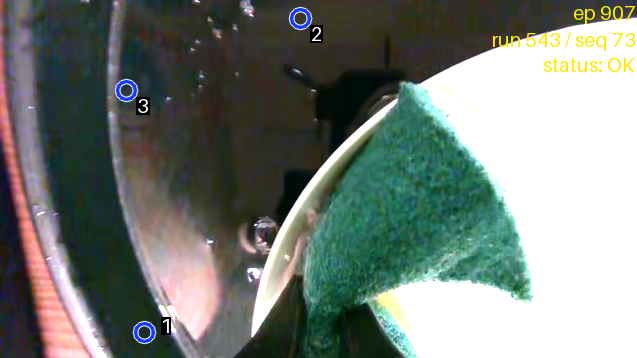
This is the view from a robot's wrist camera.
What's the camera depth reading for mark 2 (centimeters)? about 9.2 cm
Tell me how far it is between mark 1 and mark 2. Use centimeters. about 11.7 cm
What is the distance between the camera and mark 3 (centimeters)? about 10.2 cm
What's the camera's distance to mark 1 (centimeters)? about 11.3 cm
